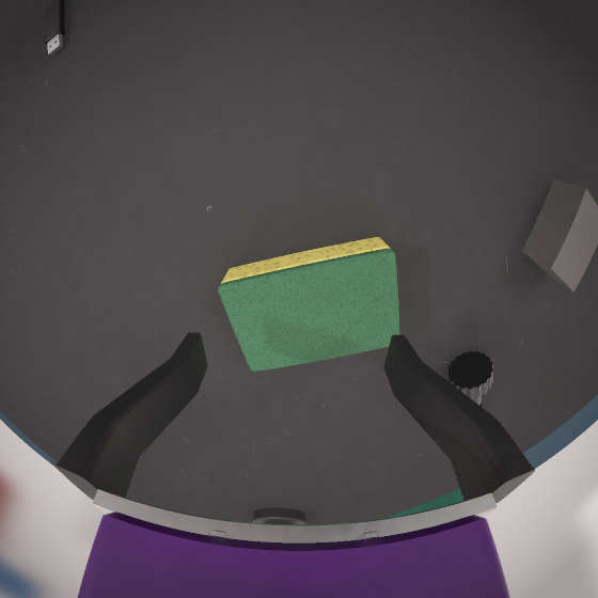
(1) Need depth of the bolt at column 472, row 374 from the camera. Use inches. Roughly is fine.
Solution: 7 in
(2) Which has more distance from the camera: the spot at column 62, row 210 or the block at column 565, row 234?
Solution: the spot at column 62, row 210
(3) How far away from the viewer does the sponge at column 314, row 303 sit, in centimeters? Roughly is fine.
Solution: 14 cm
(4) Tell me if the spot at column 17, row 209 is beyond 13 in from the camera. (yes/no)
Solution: no
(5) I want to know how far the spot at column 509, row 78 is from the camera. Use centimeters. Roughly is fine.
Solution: 10 cm
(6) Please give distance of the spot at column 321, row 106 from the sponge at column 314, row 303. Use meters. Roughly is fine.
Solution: 0.11 m
